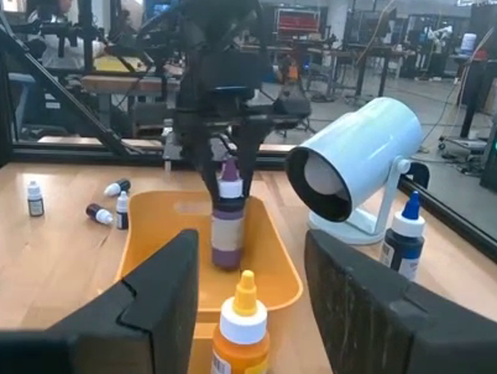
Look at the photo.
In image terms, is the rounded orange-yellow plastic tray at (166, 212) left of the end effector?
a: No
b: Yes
b
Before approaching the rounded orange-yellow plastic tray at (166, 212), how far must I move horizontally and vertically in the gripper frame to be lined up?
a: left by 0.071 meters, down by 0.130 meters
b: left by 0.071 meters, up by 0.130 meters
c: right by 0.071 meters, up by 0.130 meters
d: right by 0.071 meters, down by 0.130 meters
a
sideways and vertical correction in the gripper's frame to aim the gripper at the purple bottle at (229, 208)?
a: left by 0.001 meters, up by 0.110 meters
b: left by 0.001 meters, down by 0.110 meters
b
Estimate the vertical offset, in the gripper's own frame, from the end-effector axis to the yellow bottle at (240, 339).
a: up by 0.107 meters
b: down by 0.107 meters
b
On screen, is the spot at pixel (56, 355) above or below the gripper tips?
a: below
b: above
a
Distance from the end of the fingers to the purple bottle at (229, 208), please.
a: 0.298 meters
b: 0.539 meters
a
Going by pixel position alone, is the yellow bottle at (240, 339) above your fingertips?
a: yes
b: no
b
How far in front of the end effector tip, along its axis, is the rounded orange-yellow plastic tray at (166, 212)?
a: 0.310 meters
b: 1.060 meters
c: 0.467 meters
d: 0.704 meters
a
